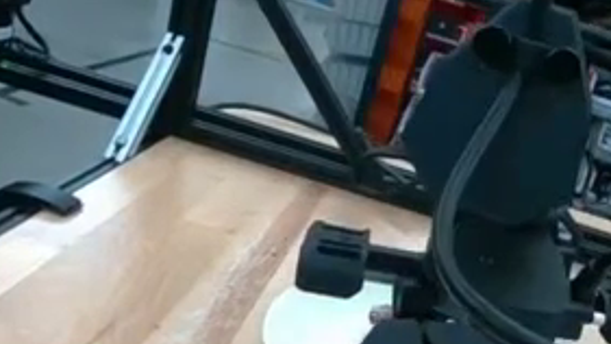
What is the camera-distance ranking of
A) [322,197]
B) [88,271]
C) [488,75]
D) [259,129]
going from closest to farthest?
[488,75]
[88,271]
[322,197]
[259,129]

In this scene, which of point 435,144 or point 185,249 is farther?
point 185,249

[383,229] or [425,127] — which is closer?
[425,127]

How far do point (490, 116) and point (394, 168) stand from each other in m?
0.529

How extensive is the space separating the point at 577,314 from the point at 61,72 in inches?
25.99

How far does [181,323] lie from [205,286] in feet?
0.168

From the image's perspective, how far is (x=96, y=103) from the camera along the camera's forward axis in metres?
0.774

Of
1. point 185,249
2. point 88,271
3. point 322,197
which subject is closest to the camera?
point 88,271

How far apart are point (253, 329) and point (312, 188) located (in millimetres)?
273

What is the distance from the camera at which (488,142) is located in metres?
0.235

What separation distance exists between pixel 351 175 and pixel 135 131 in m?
0.217

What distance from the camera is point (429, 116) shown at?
0.251 metres

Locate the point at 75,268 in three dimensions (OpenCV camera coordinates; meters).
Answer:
(-0.152, 0.065, 0.473)

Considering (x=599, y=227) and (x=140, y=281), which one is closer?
(x=140, y=281)

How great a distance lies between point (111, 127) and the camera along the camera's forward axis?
29.40 inches

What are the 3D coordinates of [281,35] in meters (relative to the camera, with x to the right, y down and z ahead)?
(-0.022, -0.132, 0.702)

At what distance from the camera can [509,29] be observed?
240 mm

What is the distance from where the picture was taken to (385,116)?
2.506 metres

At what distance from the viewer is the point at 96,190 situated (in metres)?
0.591

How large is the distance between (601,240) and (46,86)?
2.034 ft

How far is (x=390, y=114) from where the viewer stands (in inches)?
98.11

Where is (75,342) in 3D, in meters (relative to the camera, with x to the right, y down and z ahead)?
(-0.130, 0.097, 0.400)

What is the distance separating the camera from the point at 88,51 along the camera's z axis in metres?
3.297
